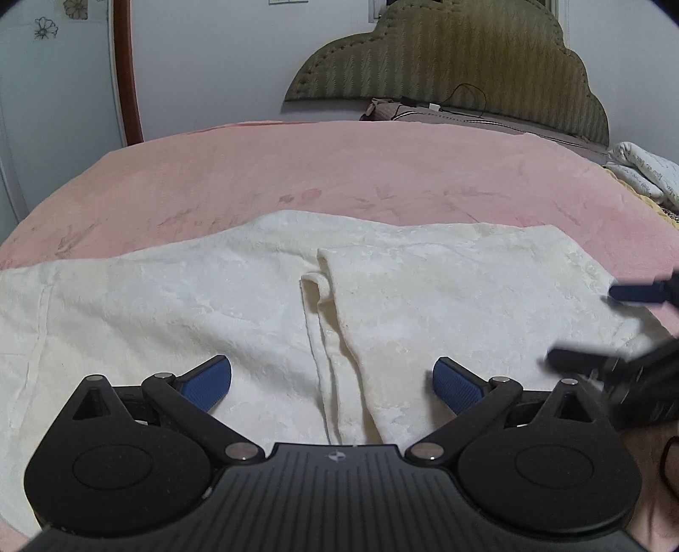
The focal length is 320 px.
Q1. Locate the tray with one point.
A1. not in view

